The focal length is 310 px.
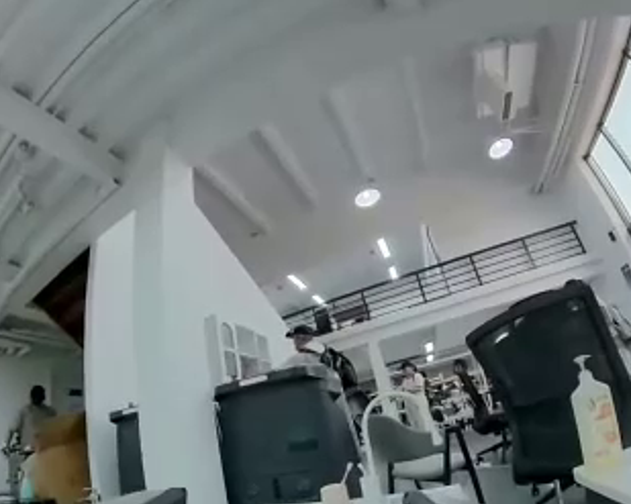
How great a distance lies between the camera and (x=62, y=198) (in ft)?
6.47

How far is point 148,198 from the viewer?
1.51m

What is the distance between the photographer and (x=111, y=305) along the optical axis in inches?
72.29

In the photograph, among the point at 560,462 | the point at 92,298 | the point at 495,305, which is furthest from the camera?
the point at 495,305

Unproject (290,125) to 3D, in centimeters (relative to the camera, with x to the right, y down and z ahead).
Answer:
(-36.0, -199.9, 498.9)

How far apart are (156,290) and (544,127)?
646.9cm

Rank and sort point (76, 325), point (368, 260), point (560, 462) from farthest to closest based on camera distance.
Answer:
point (368, 260) → point (76, 325) → point (560, 462)

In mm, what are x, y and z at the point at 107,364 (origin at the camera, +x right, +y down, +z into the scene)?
(-1295, 623, 1584)

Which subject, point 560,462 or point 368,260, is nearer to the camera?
point 560,462

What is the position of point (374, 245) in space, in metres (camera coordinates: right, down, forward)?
(1.225, -0.149, 6.580)

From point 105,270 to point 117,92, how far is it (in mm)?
1151

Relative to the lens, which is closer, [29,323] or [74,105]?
[74,105]

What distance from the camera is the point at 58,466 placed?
1165mm

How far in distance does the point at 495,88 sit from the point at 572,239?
127.11 inches

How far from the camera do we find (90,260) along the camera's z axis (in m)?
1.95

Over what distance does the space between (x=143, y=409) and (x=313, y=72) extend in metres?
1.77

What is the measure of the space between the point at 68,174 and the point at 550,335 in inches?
107.05

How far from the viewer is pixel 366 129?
17.384 ft

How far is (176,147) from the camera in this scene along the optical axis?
5.784 ft

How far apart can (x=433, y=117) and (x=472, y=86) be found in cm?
79.3

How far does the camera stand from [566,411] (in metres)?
0.76

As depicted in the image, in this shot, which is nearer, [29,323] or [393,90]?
[29,323]

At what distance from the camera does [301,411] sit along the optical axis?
107.6 centimetres
